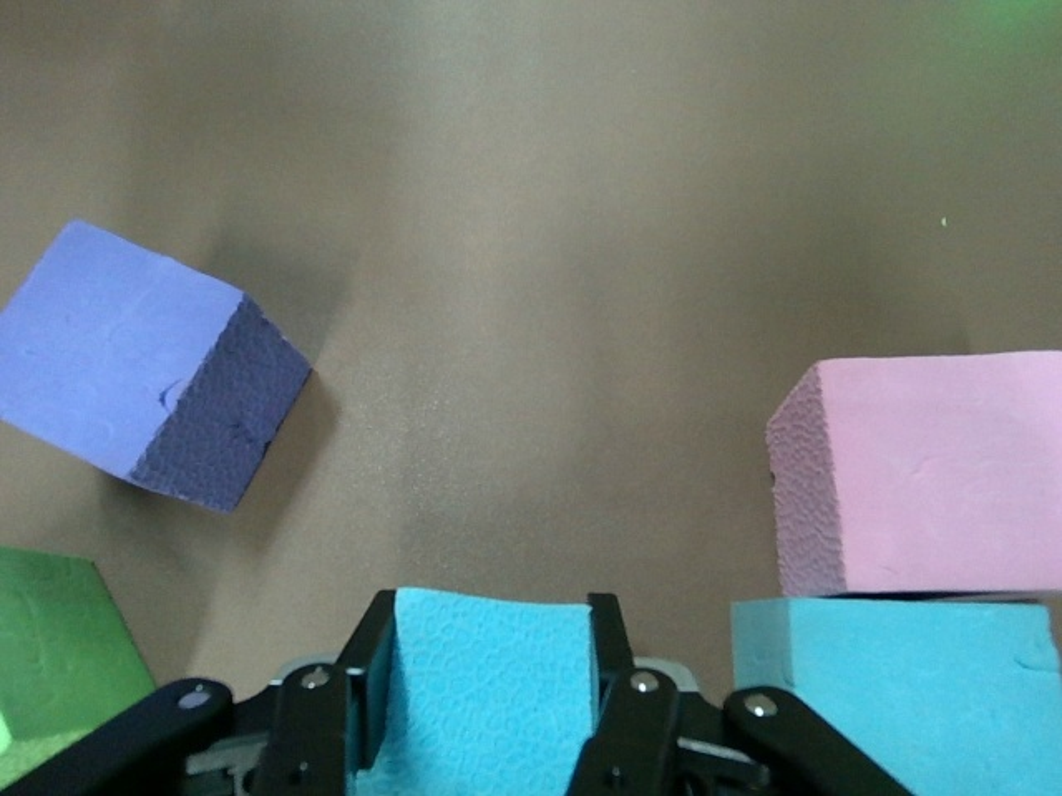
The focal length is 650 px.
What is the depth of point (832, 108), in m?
0.264
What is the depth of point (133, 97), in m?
0.271
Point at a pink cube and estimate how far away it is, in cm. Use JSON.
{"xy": [916, 465], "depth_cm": 15.7}
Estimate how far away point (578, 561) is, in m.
0.209
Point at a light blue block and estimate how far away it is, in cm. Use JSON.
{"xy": [946, 689], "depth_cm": 14.2}
